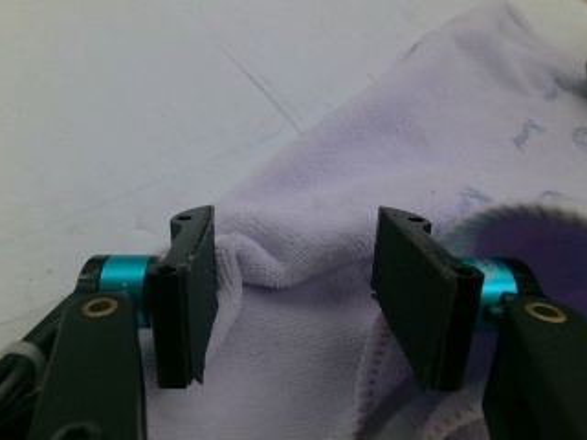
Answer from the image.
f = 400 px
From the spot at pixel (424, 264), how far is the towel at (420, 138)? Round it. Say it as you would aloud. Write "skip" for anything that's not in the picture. Twelve centimetres.
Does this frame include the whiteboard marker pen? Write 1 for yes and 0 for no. 0
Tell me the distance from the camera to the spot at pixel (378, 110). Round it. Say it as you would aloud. Eighteen centimetres.
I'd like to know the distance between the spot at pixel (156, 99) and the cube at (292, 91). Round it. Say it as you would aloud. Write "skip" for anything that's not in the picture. skip
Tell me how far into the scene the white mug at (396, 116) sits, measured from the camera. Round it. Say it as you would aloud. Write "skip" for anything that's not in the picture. skip
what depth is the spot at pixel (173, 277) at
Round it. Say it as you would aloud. Seven centimetres.
